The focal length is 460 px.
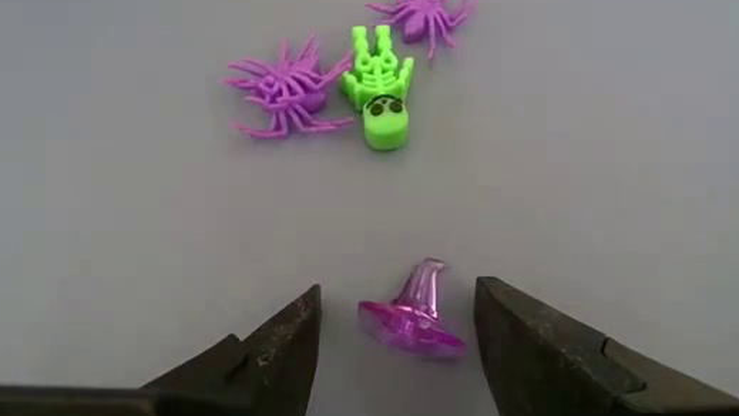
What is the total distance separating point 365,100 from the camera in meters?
0.12

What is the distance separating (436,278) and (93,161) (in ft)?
0.30

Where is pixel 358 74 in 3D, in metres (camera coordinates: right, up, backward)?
(-0.003, 0.035, -0.122)

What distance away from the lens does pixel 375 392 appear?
0.10 metres

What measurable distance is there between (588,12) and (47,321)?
0.562ft

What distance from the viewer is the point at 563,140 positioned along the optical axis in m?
0.13

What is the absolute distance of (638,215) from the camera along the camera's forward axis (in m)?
0.12

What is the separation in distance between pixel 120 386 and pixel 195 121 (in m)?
0.07

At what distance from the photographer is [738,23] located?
14.7 cm

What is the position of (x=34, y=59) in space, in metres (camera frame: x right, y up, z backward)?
(-0.096, 0.043, -0.127)

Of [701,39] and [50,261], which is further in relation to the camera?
[701,39]

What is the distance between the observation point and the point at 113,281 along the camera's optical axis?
10.6 cm

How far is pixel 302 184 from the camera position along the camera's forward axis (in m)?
0.12

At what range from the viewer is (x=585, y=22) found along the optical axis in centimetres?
14.4

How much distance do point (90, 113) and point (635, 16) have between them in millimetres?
163

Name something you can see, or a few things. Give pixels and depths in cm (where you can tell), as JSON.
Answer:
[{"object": "green skeleton", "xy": [380, 93], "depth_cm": 11.8}, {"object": "small see-through purple witch hat", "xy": [413, 322]}]

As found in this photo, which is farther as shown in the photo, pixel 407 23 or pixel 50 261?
pixel 407 23

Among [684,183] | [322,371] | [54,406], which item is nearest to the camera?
[54,406]
